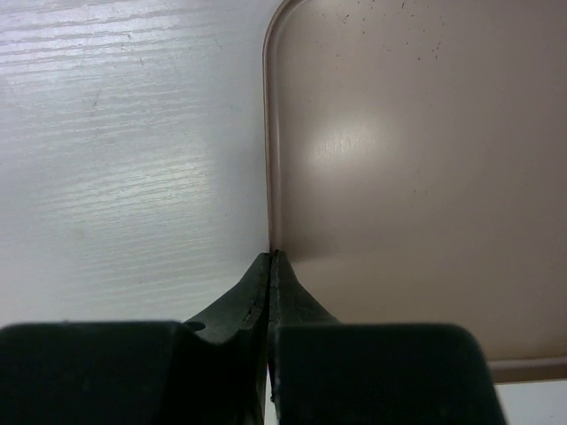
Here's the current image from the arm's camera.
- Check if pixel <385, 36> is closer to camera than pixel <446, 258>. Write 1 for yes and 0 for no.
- 1
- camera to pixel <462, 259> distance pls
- About 16.1 cm
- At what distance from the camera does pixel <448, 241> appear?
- About 15.6 cm
